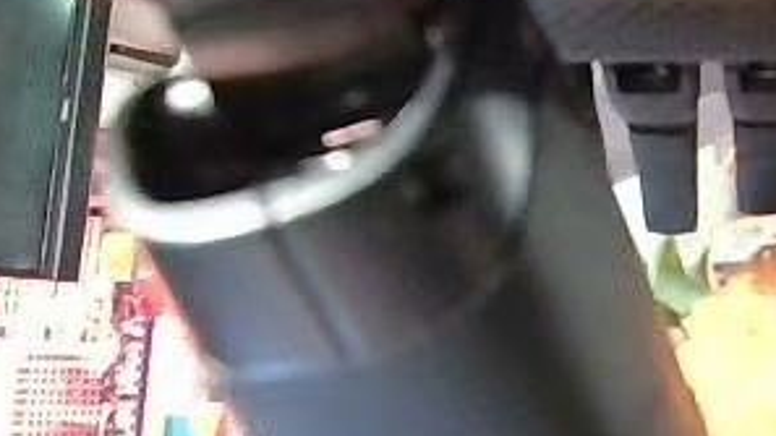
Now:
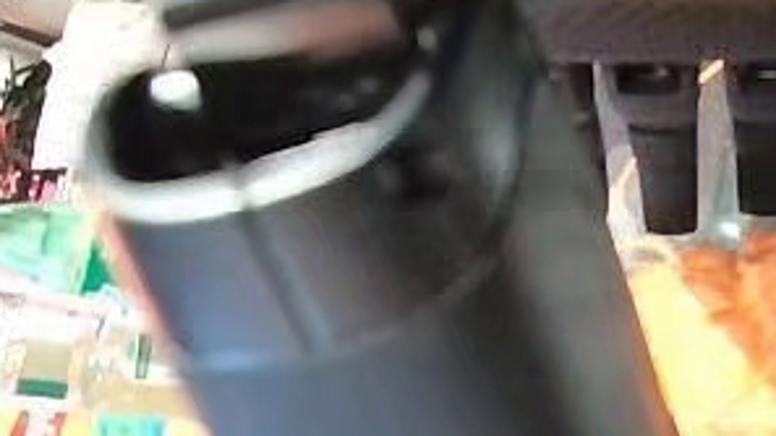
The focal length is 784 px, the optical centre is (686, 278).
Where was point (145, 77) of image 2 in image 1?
on the gripper
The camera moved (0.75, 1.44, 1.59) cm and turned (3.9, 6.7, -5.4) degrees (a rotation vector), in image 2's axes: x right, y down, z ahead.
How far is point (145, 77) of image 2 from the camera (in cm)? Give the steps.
Same point in image 1: it moves with the camera, so can't triangulate
Depth ≈ 5.4 cm
